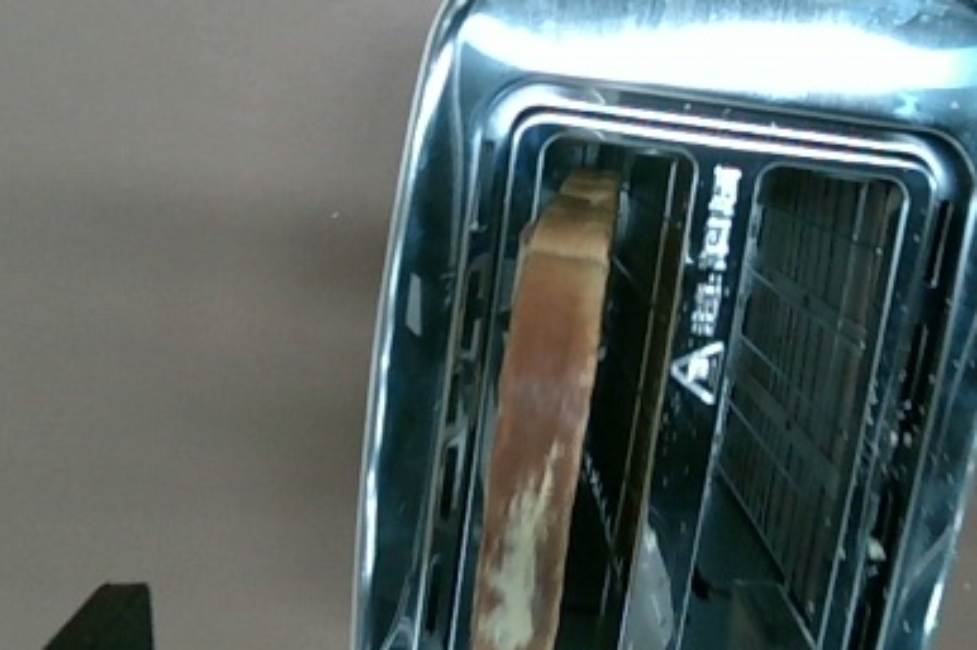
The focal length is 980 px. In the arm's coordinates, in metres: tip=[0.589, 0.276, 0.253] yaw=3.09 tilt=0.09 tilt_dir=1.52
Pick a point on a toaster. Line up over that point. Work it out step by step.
Toaster: pixel (702, 72)
Where the gripper would land: (464, 429)
Gap right in the image: about 0.057 m
Gap up in the image: about 0.086 m
Image right, in the arm's axes = (cos(yaw), sin(yaw)) = (cos(3.09), sin(3.09)) = (-0.999, 0.052)
Image up, in the arm's axes = (-sin(yaw), cos(yaw)) = (-0.052, -0.999)
Move = gap right * image right + gap up * image up = 0.057 * (-0.999, 0.052) + 0.086 * (-0.052, -0.999) = (-0.061, -0.083) m
Target = tip + move = (0.589, 0.276) + (-0.061, -0.083) = (0.528, 0.193) m
Length of the move = sqrt((-0.061)^2 + (-0.083)^2) = 0.103 m
Lined up to begin with (within 0.02 m)? 0.103 >= 0.02, so no
